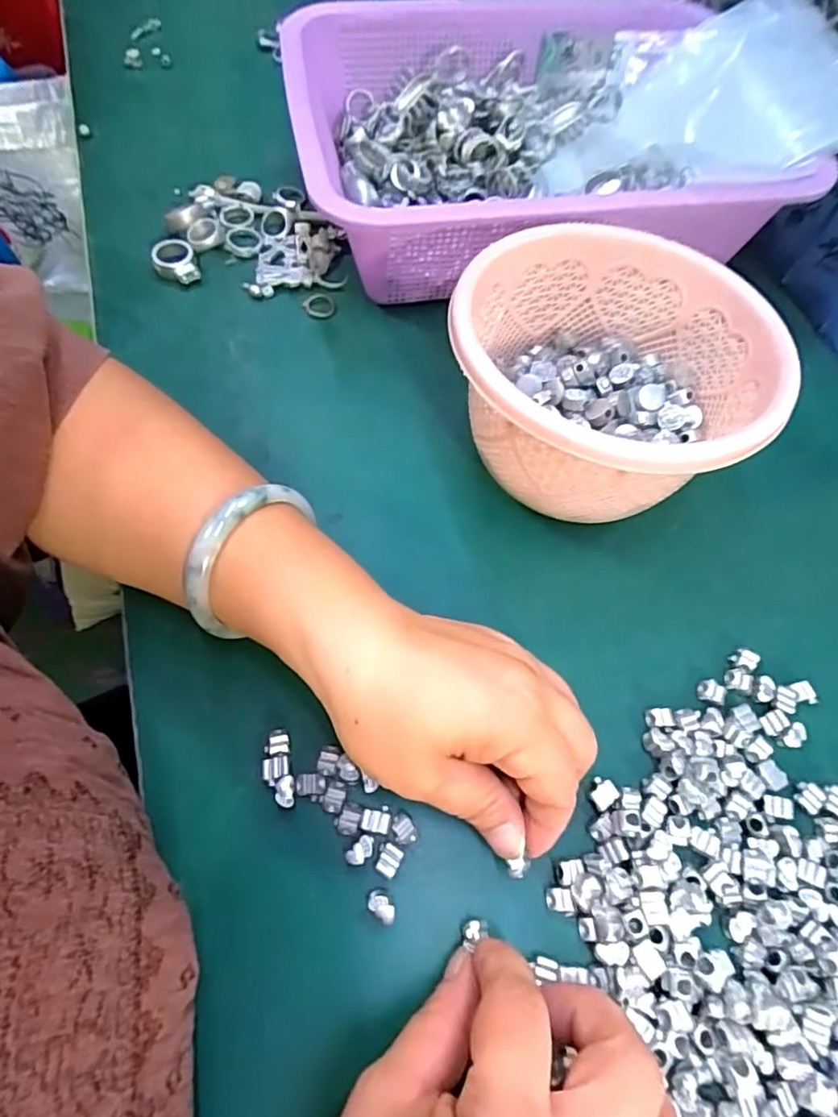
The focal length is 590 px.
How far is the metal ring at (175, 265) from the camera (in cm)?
38.0
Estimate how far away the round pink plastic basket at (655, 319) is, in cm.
29.2
